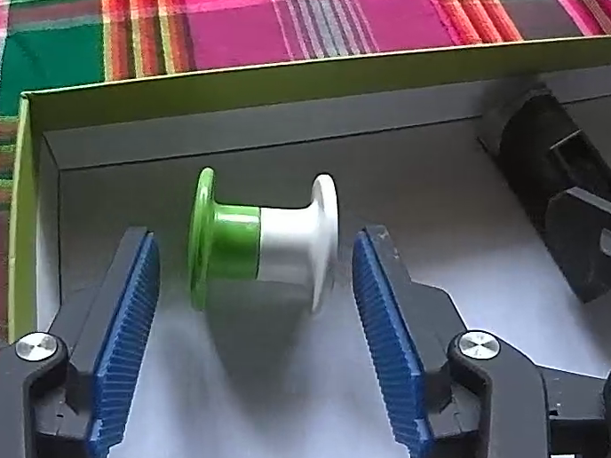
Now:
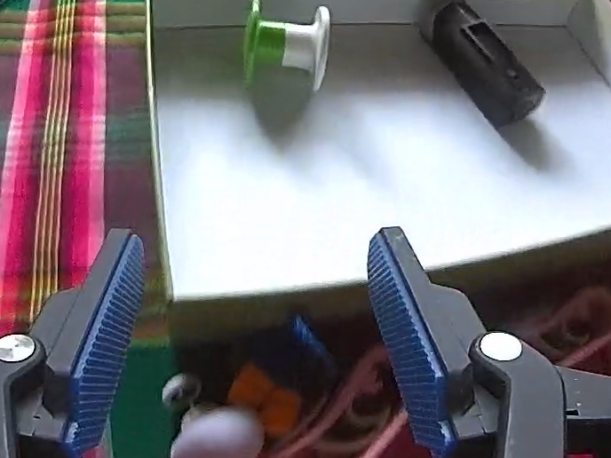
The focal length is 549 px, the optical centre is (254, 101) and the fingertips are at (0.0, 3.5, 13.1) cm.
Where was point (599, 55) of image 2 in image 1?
out of view
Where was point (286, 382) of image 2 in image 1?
out of view
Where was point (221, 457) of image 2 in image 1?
out of view
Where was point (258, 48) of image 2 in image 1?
[215, 261]
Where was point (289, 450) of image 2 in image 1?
out of view
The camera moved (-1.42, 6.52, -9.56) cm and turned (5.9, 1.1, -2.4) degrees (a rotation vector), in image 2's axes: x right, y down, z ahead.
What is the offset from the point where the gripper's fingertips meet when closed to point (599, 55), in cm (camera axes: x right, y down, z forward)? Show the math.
In image 1: out of view, so can't triangulate
Depth ~ 25.9 cm
Right of the camera ~ 19.0 cm
Down from the camera ~ -2.6 cm
From the fingertips = (right, down, depth) - fingertips = (19.0, -2.6, 25.9) - (0.0, 3.5, 13.1) = (19.0, -6.1, 12.8) cm
Would closing now pinch that exact spot? no
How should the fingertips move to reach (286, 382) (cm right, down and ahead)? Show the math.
In image 1: out of view, so can't triangulate
Depth ~ 13.2 cm
Right of the camera ~ 0.8 cm
Down from the camera ~ 7.5 cm
From the fingertips = (right, down, depth) - fingertips = (0.8, 7.5, 13.2) - (0.0, 3.5, 13.1) = (0.8, 4.0, 0.1) cm
Would closing now pinch that exact spot? no
